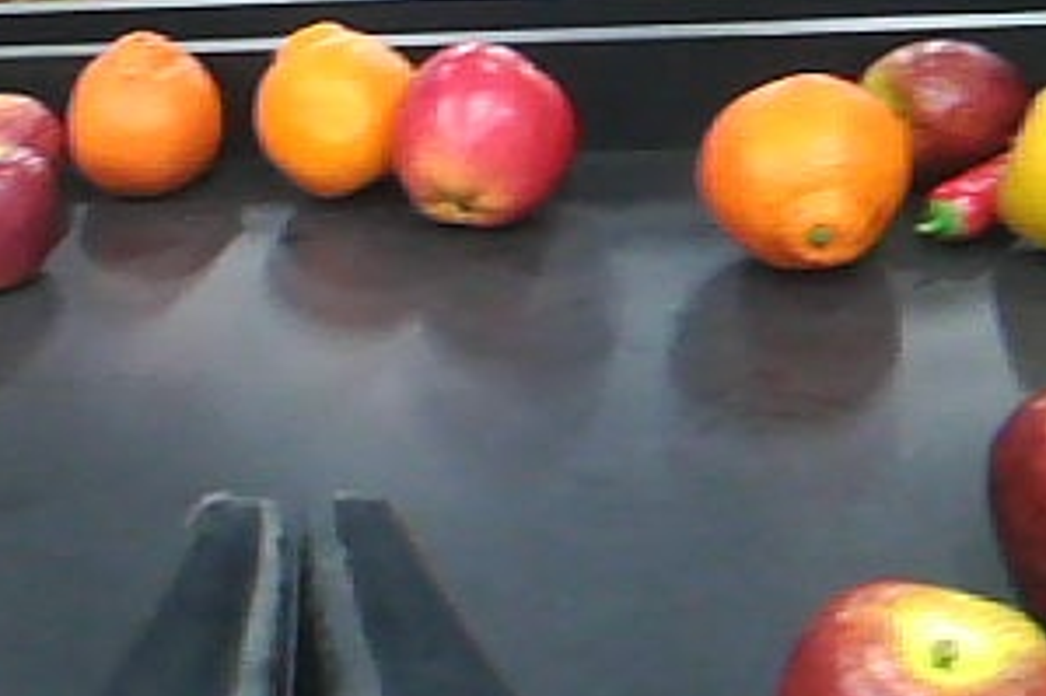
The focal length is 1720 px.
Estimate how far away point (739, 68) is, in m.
0.960
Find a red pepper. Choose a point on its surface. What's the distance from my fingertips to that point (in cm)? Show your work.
Where the fingertips would meet: pixel (316, 629), depth: about 12.0 cm
Red pepper: pixel (963, 204), depth: about 81.5 cm
Ahead = object depth - fingertip depth = 81.5 - 12.0 = 69.5 cm
Right of the fingertips: about 30.4 cm
Down from the fingertips: about -2.8 cm
Straight-line distance = sqrt(ahead^2 + right^2 + down^2) = sqrt(69.5^2 + 30.4^2 + (-2.8)^2) = 75.9 cm
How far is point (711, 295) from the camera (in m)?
0.804
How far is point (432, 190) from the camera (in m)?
0.888
